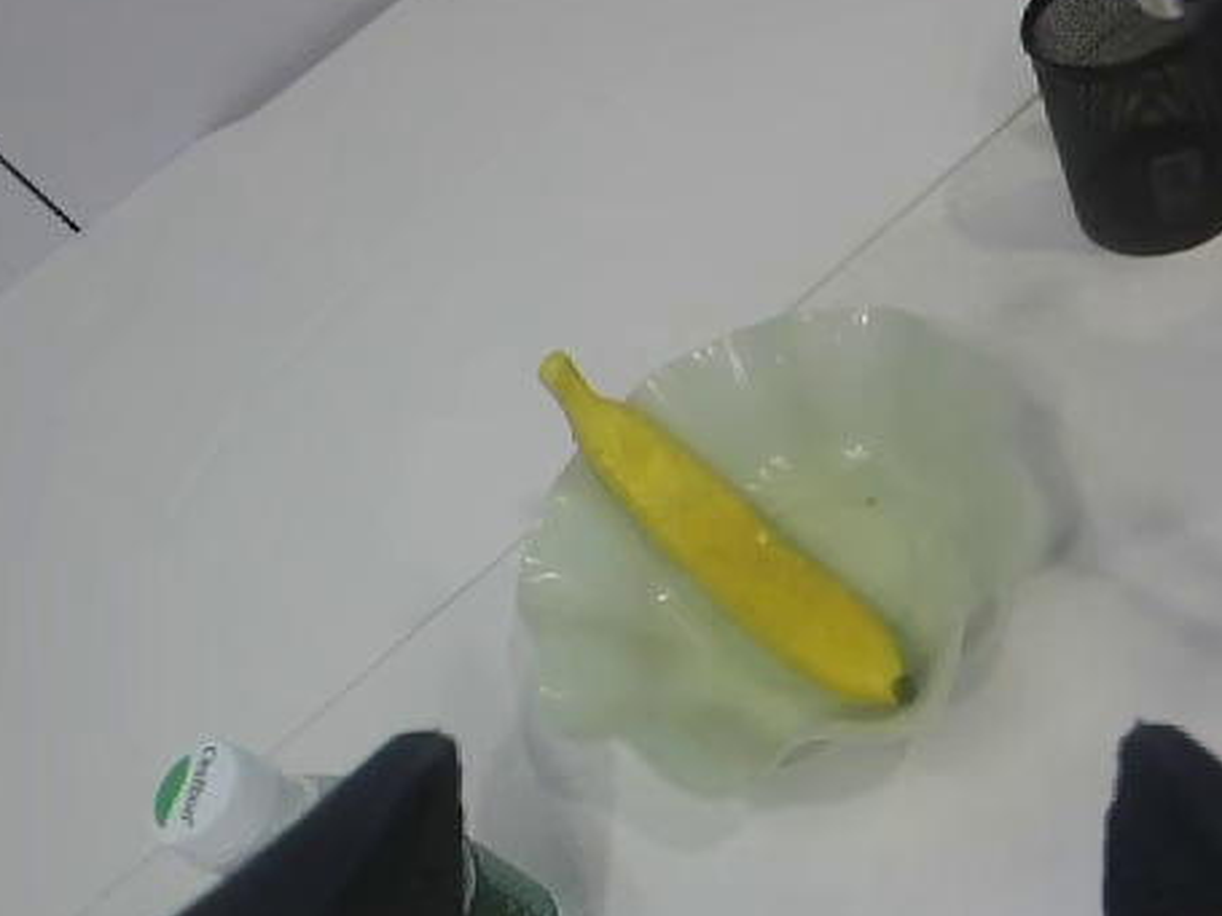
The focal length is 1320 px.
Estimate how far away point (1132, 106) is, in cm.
53.1
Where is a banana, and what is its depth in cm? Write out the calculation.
Position in the image: (769, 586)
Endpoints: (687, 577), (749, 506)
Size in the image = √((749 - 687)² + (577 - 506)²) = 94 px
True size ≈ 3.9 cm
Distance from the camera = focal length × true size / size in the image = 1320 × 3.9 / 94 = 54.8 cm
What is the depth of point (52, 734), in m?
0.691
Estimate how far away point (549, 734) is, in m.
0.563
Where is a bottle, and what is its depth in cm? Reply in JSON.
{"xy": [221, 807], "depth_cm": 36.3}
